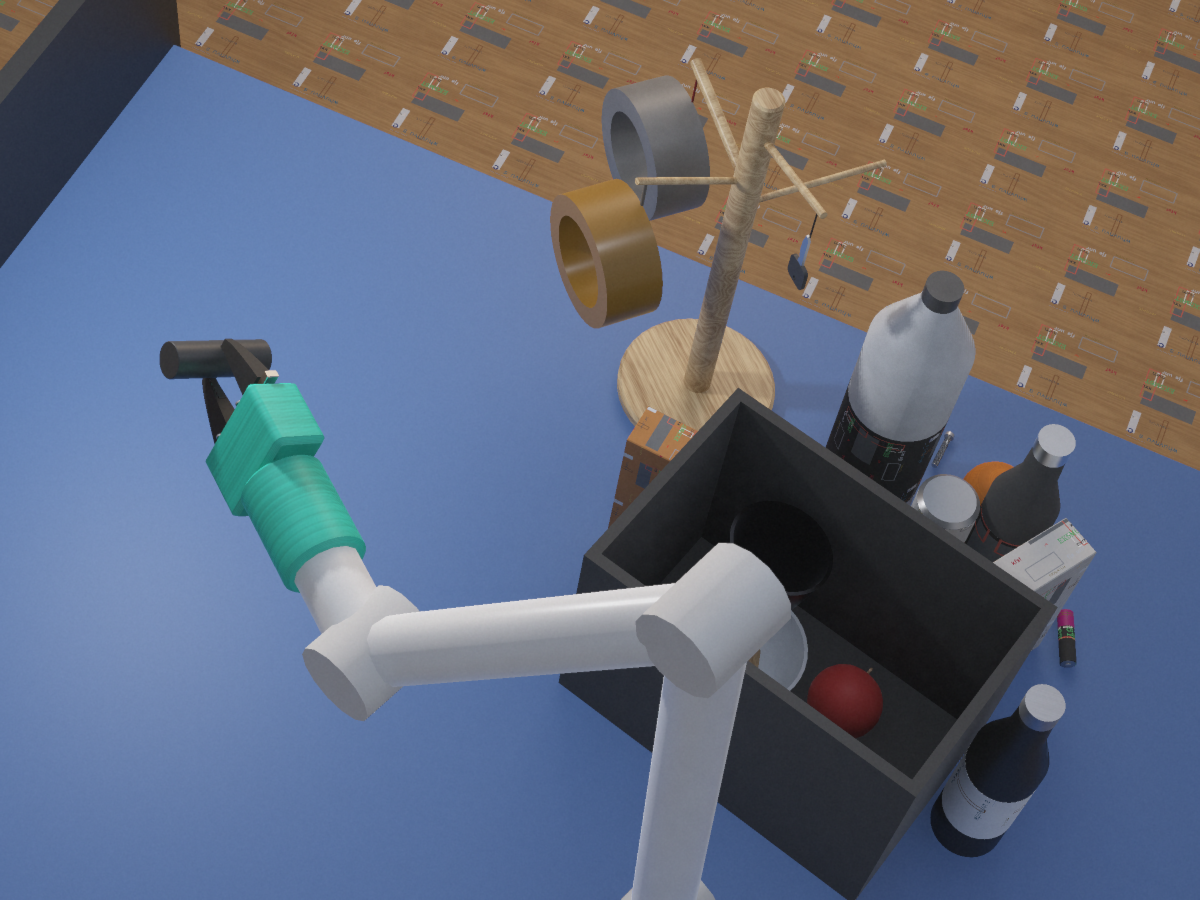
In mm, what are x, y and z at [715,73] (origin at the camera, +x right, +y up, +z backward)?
(174, 569, -3181)

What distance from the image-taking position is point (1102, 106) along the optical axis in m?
3.227

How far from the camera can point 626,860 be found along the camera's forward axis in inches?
66.19

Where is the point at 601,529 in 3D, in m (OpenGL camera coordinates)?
(0.001, -0.069, -1.840)

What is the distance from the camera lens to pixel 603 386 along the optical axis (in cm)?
192.0

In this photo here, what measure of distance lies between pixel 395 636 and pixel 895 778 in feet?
1.327

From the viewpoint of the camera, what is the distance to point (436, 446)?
1867 millimetres

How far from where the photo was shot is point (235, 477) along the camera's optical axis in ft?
4.688

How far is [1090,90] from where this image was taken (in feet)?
10.638

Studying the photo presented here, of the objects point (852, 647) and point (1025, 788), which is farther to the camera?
point (852, 647)

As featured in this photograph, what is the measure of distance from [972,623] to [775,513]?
0.585ft

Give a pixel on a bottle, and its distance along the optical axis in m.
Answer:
(997,775), 1.592 m

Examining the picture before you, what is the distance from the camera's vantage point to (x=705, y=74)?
1697mm

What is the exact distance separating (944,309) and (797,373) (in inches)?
13.23

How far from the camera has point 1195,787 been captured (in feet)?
5.798

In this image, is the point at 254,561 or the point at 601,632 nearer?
the point at 601,632

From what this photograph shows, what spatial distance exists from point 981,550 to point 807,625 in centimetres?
16.1

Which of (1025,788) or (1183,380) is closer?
(1025,788)
